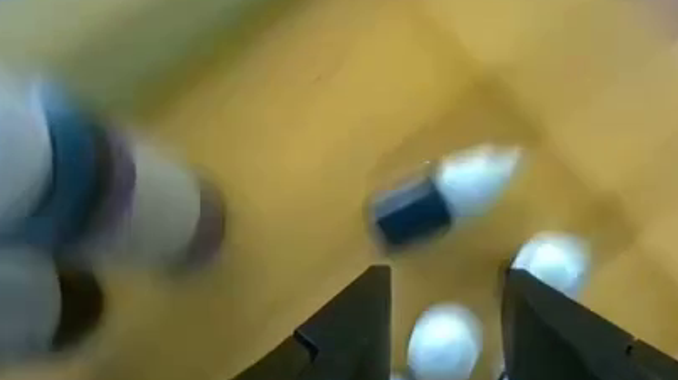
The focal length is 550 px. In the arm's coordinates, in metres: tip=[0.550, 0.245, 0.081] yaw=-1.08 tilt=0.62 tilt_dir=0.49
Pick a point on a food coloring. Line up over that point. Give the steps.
Food coloring: at (443, 345)
Going straight down, the gripper lands at: (441, 315)
Gap right in the image ≈ 0.001 m
Gap up in the image ≈ -0.009 m
Image right, in the arm's axes = (cos(yaw), sin(yaw)) = (cos(-1.08), sin(-1.08)) = (0.471, -0.882)
Image up, in the arm's axes = (-sin(yaw), cos(yaw)) = (0.882, 0.471)
Move = gap right × image right + gap up × image up = 0.001 × (0.471, -0.882) + (-0.009) × (0.882, 0.471) = (-0.007, -0.005) m
Target = tip + move = (0.550, 0.245) + (-0.007, -0.005) = (0.543, 0.240) m
Distance to move = √((-0.007)² + (-0.005)²) = 0.009 m
Lined up before moving (within 0.02 m)? 0.009 < 0.02, so yes
